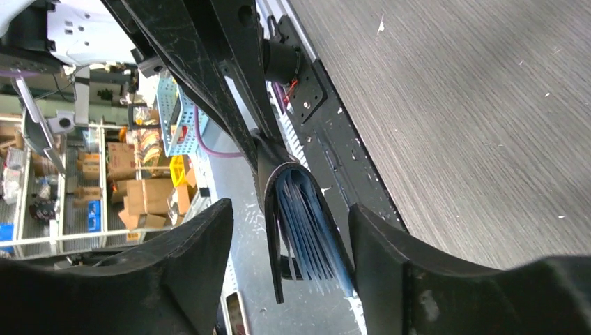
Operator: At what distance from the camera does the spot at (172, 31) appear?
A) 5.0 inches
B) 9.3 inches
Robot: A)
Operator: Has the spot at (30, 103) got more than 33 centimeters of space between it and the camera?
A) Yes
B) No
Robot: A)
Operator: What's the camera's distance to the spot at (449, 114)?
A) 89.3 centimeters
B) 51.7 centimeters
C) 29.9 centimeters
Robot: C)
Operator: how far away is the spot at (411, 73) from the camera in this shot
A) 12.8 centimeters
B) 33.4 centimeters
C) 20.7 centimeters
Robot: B)
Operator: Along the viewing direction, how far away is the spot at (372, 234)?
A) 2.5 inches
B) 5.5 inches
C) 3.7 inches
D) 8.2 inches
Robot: C)
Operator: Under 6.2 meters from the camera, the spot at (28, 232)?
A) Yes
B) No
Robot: A)
